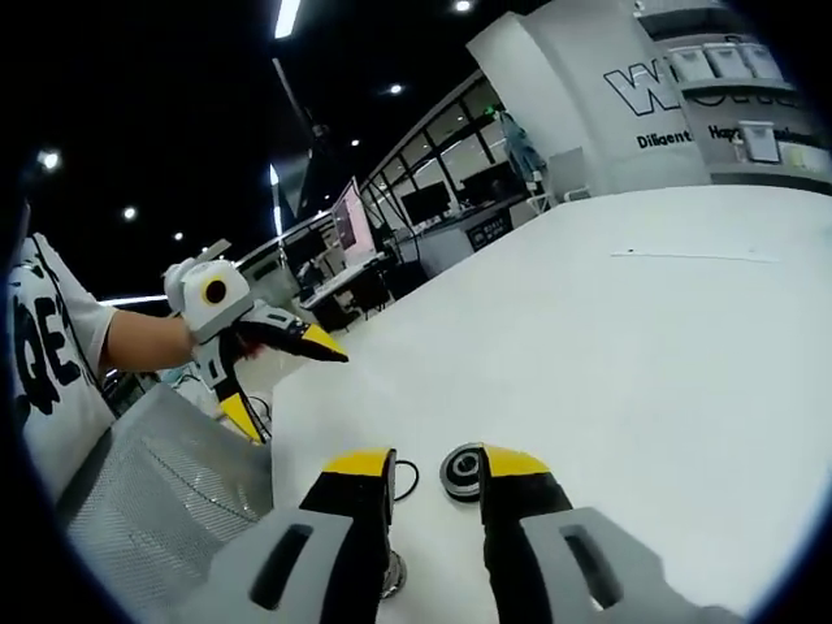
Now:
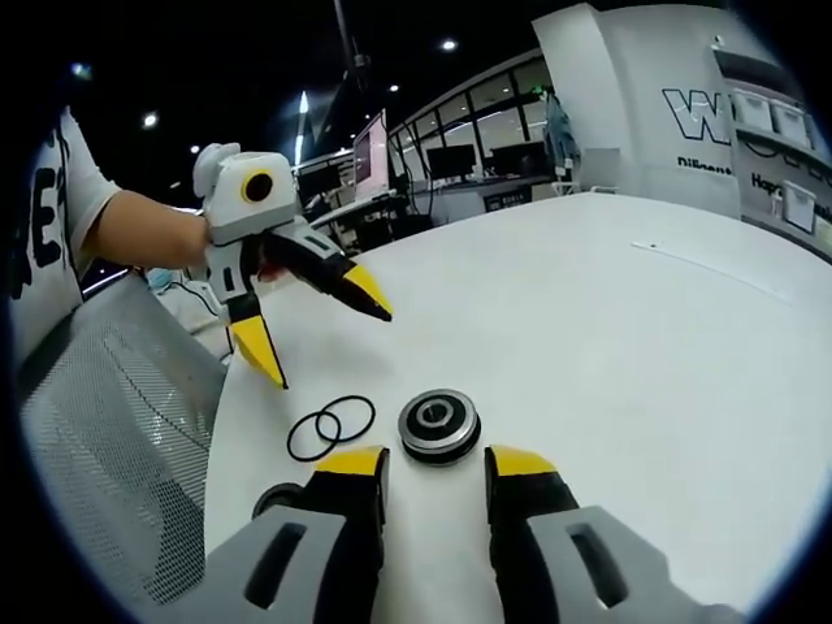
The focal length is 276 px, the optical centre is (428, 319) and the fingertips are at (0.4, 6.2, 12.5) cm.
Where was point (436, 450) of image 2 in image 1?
[473, 492]
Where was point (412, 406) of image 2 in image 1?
[448, 461]
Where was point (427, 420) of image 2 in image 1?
[461, 470]
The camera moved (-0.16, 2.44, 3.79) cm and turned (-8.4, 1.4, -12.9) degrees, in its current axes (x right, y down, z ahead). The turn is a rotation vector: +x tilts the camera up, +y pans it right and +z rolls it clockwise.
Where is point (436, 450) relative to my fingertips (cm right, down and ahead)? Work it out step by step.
In image 1: (473, 492)
Lens distortion: too large to triangulate
Depth ~ 12.3 cm
Right of the camera ~ 0.4 cm
Down from the camera ~ 6.4 cm
From the fingertips = (right, down, depth) - fingertips = (0.4, 6.4, 12.3) - (0.4, 6.2, 12.5) = (0.0, 0.2, -0.2) cm
If I closed now, would that point be between the fingertips? yes
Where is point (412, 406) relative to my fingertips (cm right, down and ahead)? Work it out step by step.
In image 1: (448, 461)
Lens distortion: small
With the camera's turn undone = (448, 461) rotated by (8.4, -1.4, 12.9) degrees = (414, 413)
Parallax in y = 413 - 406 = 7 px, too small to triangulate
Depth ~ 14.9 cm
Right of the camera = (x - centre x) * depth / focal length = (412 - 428) * 14.9 / 276 = -0.9 cm
Down from the camera = (y - centre y) * depth / focal length = (406 - 319) * 14.9 / 276 = 4.7 cm
From the fingertips = (right, down, depth) - fingertips = (-0.9, 4.7, 14.9) - (0.4, 6.2, 12.5) = (-1.3, -1.5, 2.4) cm
If I closed now, would that point be between the fingertips? no
